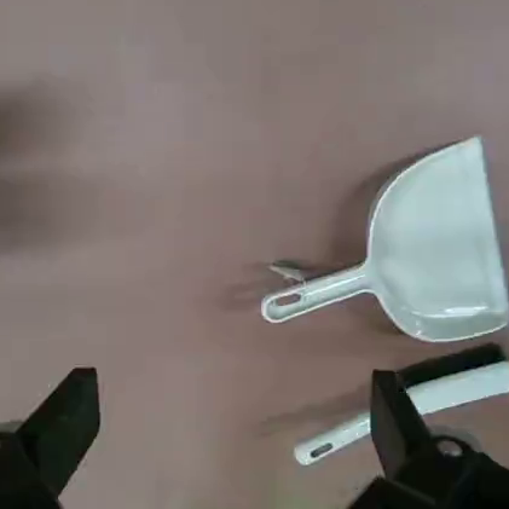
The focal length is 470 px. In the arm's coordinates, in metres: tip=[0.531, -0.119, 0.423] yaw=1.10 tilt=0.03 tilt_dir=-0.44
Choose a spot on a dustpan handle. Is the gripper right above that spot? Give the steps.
Dustpan handle: at (298, 300)
Going straight down, the gripper lands at: (262, 212)
Error right in the image ≈ 0.044 m
Error up in the image ≈ -0.110 m
Image right, in the arm's axes = (cos(yaw), sin(yaw)) = (cos(1.10), sin(1.10)) = (0.454, 0.891)
Image up, in the arm's axes = (-sin(yaw), cos(yaw)) = (-0.891, 0.454)
Move = error right · image right + error up · image up = 0.044 · (0.454, 0.891) + (-0.110) · (-0.891, 0.454) = (0.118, -0.011) m
Goal = tip + move = (0.531, -0.119) + (0.118, -0.011) = (0.649, -0.130) m
Distance to move = √(0.118² + (-0.011)²) = 0.119 m
Lined up (within 0.02 m)? 0.119 ≥ 0.02, so no
